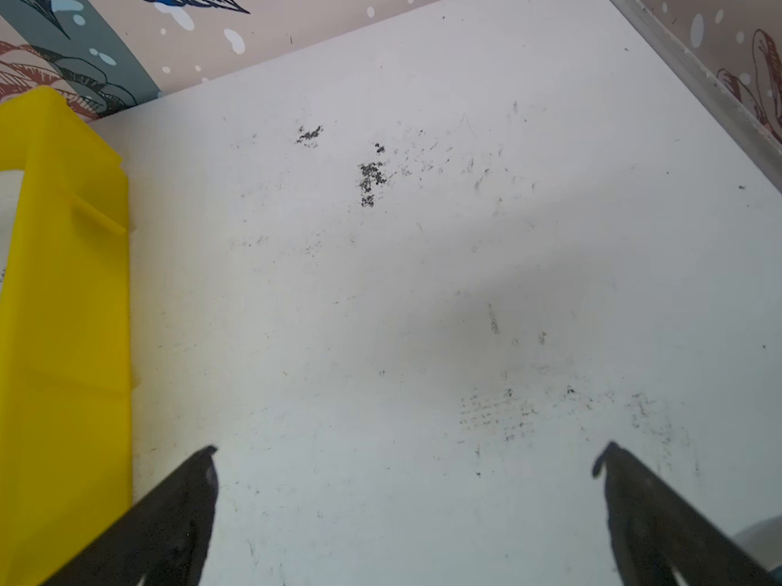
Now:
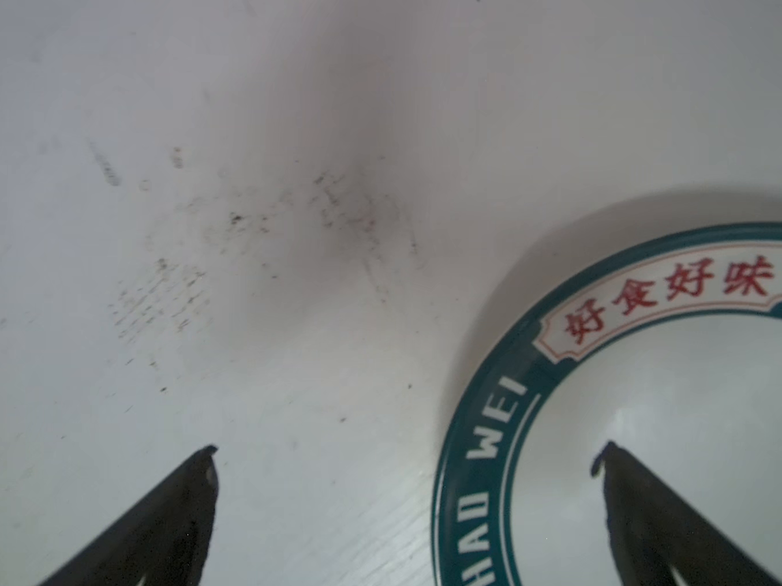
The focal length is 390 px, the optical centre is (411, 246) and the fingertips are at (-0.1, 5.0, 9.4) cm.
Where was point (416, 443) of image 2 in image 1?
out of view
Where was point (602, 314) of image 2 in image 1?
out of view
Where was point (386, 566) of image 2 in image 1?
out of view
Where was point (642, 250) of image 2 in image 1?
out of view
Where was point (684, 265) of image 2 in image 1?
out of view
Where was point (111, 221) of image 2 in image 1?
[483, 351]
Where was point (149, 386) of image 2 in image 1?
[468, 466]
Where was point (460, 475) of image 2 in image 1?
out of view
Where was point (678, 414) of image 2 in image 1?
out of view
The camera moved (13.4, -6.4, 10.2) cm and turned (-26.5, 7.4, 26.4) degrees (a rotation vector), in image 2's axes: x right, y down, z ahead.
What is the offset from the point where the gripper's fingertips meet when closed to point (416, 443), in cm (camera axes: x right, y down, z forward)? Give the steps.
Match in image 1: out of view, so can't triangulate
Depth by eye ≈ 14.0 cm
Right of the camera ≈ 0.2 cm
Down from the camera ≈ 6.6 cm
Offset = (right, down, depth) - fingertips = (0.2, 6.6, 14.0) - (-0.1, 5.0, 9.4) = (0.3, 1.6, 4.6) cm
Between the fingers? no
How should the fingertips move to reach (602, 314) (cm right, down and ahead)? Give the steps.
Match in image 1: out of view, so can't triangulate
Depth by eye ≈ 11.8 cm
Right of the camera ≈ 5.8 cm
Down from the camera ≈ 1.9 cm
Offset = (right, down, depth) - fingertips = (5.8, 1.9, 11.8) - (-0.1, 5.0, 9.4) = (5.9, -3.1, 2.4) cm
Between the fingers? no
